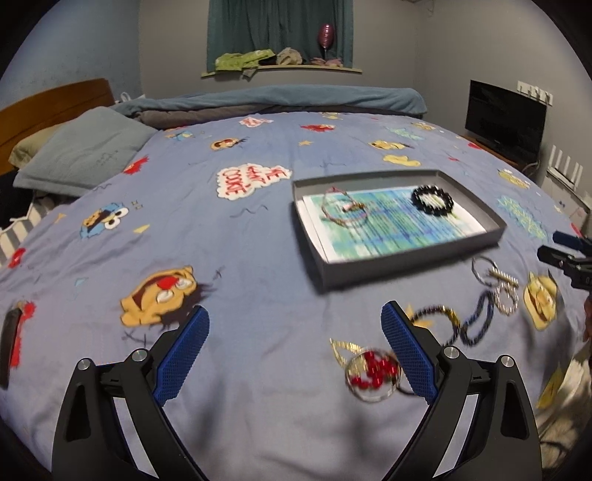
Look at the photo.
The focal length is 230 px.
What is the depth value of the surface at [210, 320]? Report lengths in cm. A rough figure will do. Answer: I'd estimate 19 centimeters.
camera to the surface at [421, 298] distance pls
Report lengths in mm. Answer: The camera is 201 millimeters from the surface at [421, 298].
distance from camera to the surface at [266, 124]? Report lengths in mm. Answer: That's 822 millimeters.
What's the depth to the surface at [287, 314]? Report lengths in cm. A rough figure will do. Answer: It's about 20 centimeters away.
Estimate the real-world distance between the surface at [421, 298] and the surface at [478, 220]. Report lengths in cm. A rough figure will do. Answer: Around 22 centimeters, point to point.
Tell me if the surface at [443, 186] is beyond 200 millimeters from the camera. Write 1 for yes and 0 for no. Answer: 1
